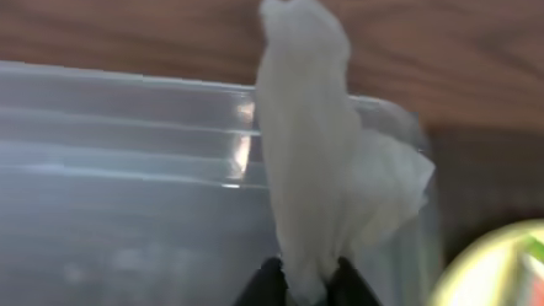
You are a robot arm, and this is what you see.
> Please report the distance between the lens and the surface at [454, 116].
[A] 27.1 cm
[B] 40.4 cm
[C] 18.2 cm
A
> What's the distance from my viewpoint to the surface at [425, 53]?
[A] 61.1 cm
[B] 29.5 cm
B
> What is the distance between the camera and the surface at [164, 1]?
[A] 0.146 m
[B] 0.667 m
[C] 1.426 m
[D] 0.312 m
D
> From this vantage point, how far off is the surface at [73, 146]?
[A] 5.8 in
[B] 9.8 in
B
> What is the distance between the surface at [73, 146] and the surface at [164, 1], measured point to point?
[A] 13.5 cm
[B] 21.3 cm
A
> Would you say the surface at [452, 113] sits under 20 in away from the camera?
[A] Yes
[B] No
A
